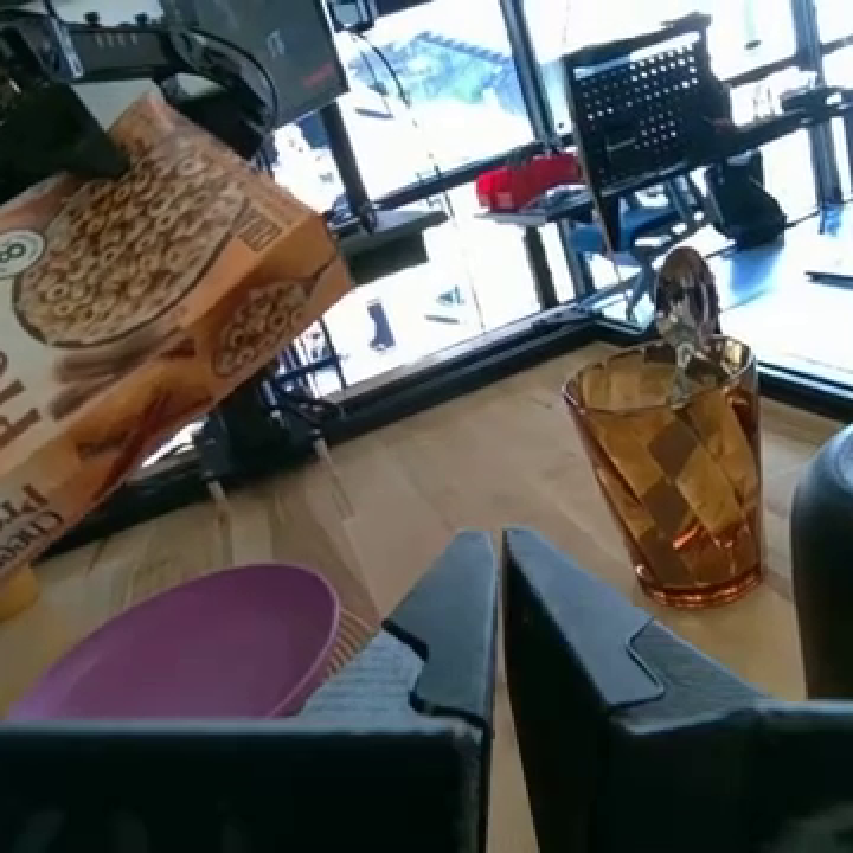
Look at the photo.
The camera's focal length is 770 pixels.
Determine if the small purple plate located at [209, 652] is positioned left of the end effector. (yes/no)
yes
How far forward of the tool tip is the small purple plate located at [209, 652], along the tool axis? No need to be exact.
~0.29 metres
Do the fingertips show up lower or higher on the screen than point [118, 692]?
higher
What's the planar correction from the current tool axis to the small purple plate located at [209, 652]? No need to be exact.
left by 0.14 metres, down by 0.23 metres
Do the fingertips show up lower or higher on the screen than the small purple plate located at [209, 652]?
higher
